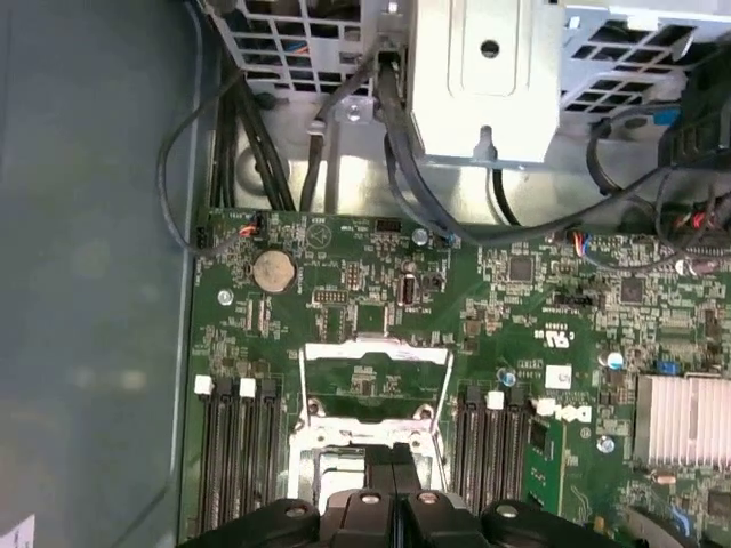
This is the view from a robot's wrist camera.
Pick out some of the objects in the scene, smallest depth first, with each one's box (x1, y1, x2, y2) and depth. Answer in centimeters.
1. black cable: [378, 65, 665, 247]; 15.7 cm
2. black cable: [384, 136, 451, 239]; 17.0 cm
3. black cable: [155, 72, 242, 257]; 18.5 cm
4. black cable: [299, 51, 375, 212]; 20.0 cm
5. black cable: [586, 103, 678, 218]; 21.6 cm
6. black cable: [584, 170, 715, 273]; 21.7 cm
7. black memory slot: [195, 400, 215, 535]; 21.8 cm
8. silver heat sink: [634, 376, 731, 469]; 21.9 cm
9. black memory slot: [242, 402, 260, 514]; 21.9 cm
10. black cable: [654, 177, 731, 259]; 21.9 cm
11. black memory slot: [263, 390, 281, 503]; 22.0 cm
12. black memory slot: [222, 400, 241, 523]; 22.0 cm
13. black memory slot: [503, 408, 529, 499]; 22.2 cm
14. black memory slot: [452, 398, 468, 495]; 22.2 cm
15. black memory slot: [463, 405, 485, 513]; 22.2 cm
16. black memory slot: [481, 410, 506, 508]; 22.4 cm
17. green motherboard: [180, 210, 731, 546]; 22.7 cm
18. black cable: [491, 169, 522, 226]; 23.1 cm
19. black cable: [233, 79, 296, 211]; 23.4 cm

